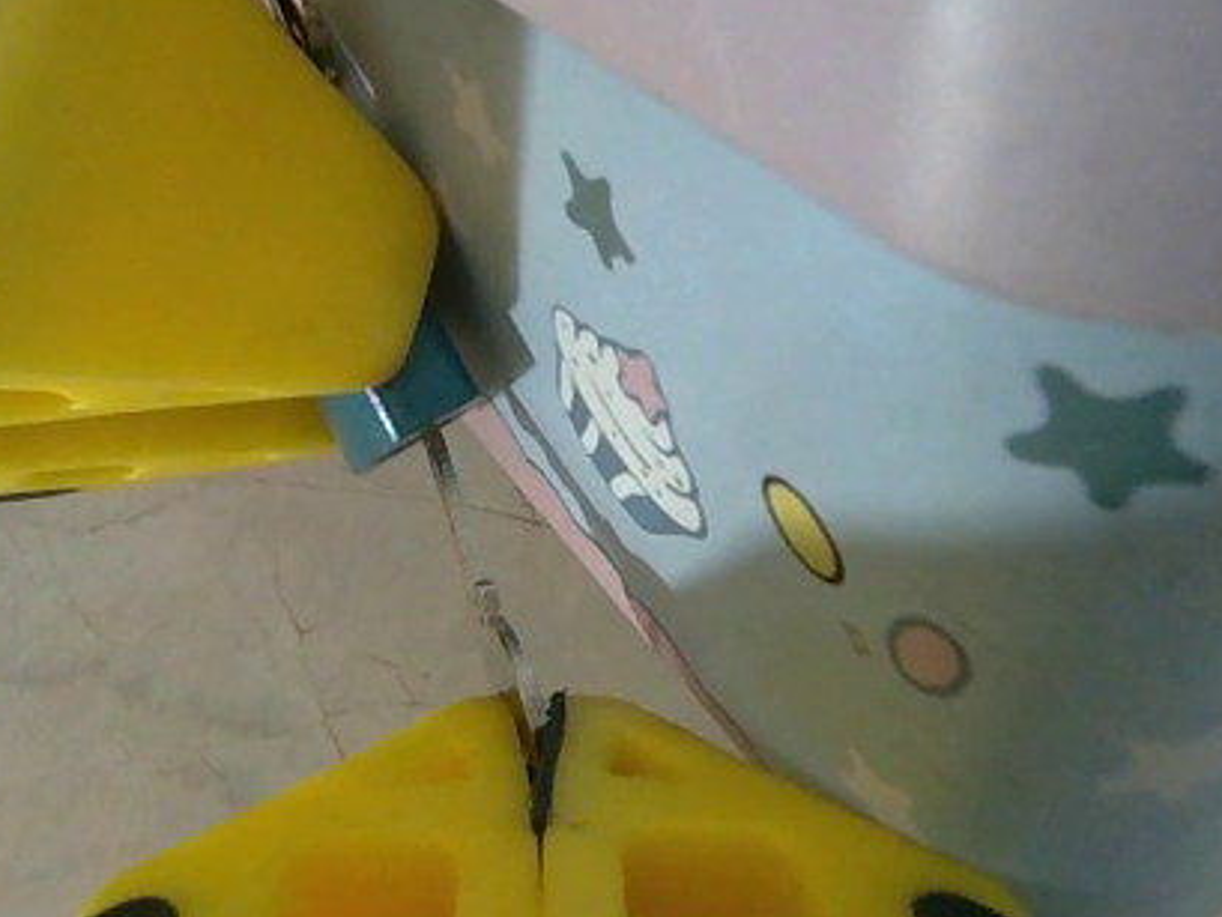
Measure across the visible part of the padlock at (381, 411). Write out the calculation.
Actual span ~ 1.2 cm
Endpoints: (340, 446), (455, 350)
Span in the image = sqrt((455 - 340)**2 + (446 - 350)**2) = 150 px
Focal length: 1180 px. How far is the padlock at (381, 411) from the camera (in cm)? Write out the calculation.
Distance = focal length * actual span / span in the image = 1180 * 1.2 / 150 = 9.4 cm
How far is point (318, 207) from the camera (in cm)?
8.0
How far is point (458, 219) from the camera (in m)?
0.087
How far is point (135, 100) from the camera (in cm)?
6.9
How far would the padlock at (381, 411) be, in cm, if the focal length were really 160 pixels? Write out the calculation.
Distance = focal length * actual span / span in the image = 160 * 1.2 / 150 = 1.3 cm
